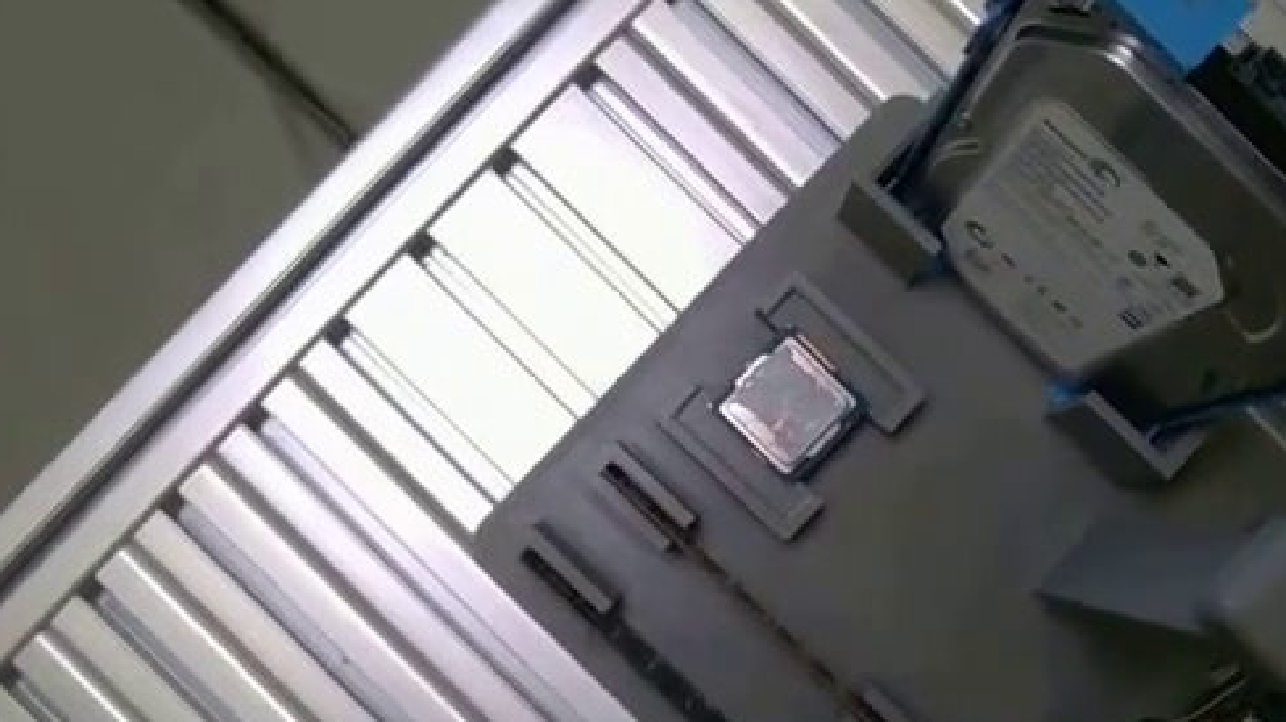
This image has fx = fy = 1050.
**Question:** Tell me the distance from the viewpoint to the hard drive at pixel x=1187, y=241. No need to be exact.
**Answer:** ~9in

